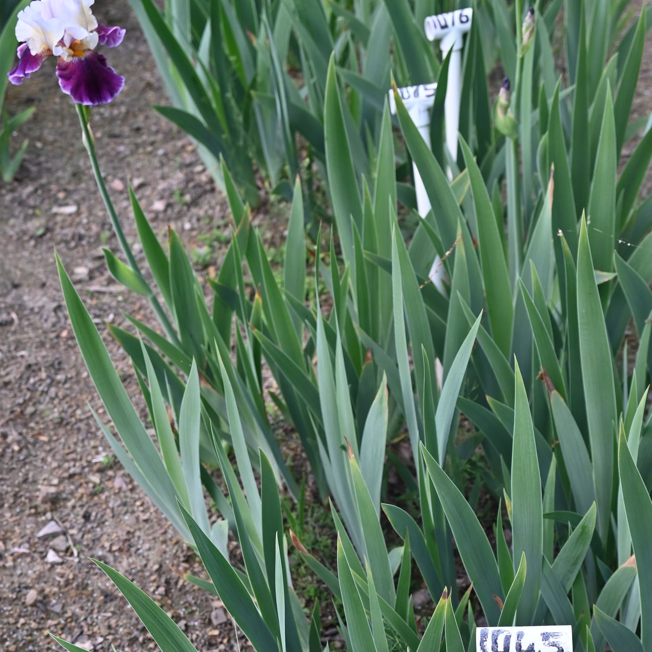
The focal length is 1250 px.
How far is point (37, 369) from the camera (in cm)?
170.0
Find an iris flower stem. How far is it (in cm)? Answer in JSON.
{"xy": [116, 220], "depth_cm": 132.7}
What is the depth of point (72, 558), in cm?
146.1
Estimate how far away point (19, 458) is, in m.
1.587
